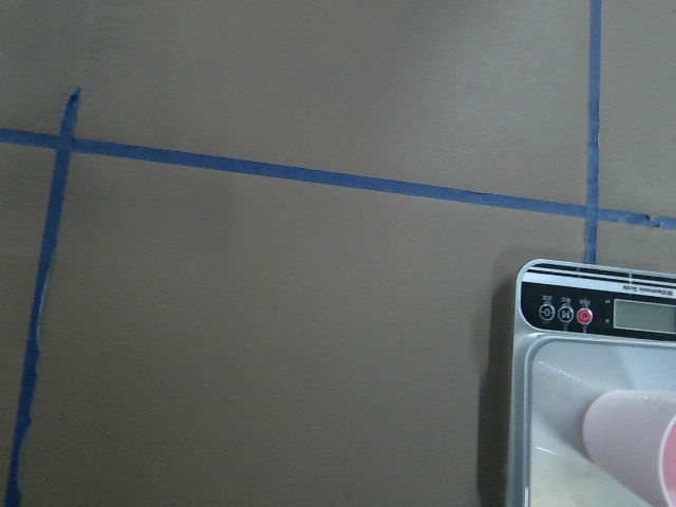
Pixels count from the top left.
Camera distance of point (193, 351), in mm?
348 millimetres

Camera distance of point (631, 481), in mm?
290 millimetres

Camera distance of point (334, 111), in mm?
375 millimetres

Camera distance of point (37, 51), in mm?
354 millimetres

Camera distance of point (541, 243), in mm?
384 millimetres

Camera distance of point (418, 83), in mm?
385 millimetres

